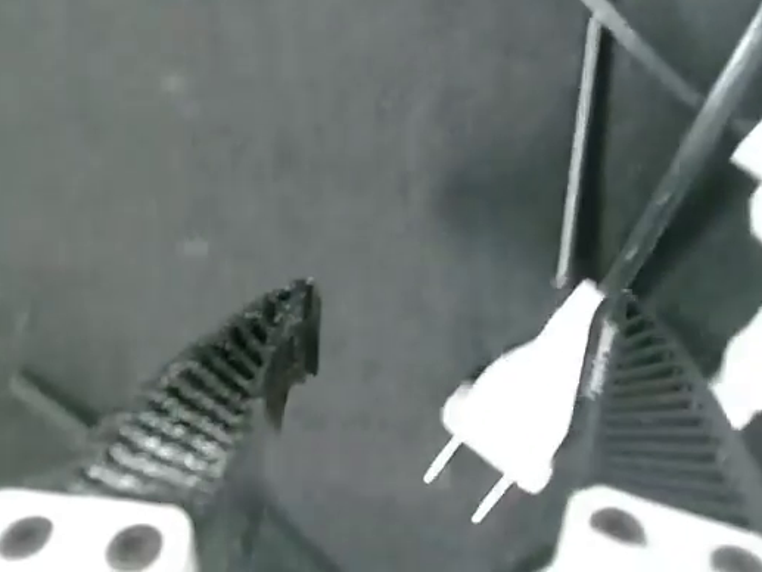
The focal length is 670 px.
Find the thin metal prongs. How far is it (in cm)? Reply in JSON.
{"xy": [494, 500], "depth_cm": 15.1}
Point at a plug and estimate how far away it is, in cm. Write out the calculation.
Location: (528, 403)
Opposite edges: (475, 380), (570, 416)
Size in pixels = sqrt((570 - 475)**2 + (416 - 380)**2) = 102 px
True size ~ 2.0 cm
Depth = focal length * true size / size in pixels = 670 * 2.0 / 102 = 13.1 cm
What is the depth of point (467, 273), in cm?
14.6
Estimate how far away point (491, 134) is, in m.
0.14
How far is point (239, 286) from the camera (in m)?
0.17
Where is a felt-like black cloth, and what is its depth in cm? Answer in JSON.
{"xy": [198, 86], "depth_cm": 16.6}
